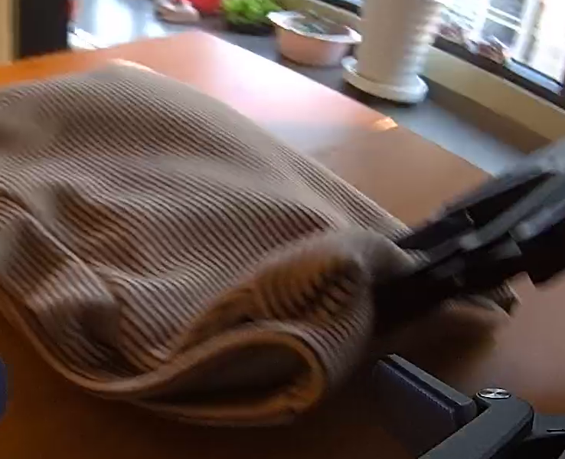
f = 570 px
camera to pixel [235, 273] distance pls
Answer in centimetres.

25.2

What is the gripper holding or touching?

A piece of striped fabric

How far off is the potted plant near [396, 20] from whoever took this picture? Answer in centimetres.

185.5

distance camera pixel [393, 168]
Answer in centimetres.

43.2

Who's closer to the camera, pixel [298, 11] or pixel [148, 150]?

pixel [148, 150]

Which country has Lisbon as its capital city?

Lisbon is the capital city of Portugal.

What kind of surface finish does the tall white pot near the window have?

The tall white pot has a ridged surface with horizontal bands.

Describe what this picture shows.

A black robotic gripper handles a brown striped cloth item on an orange-brown tabletop, with pots and greenery near a window in the background.

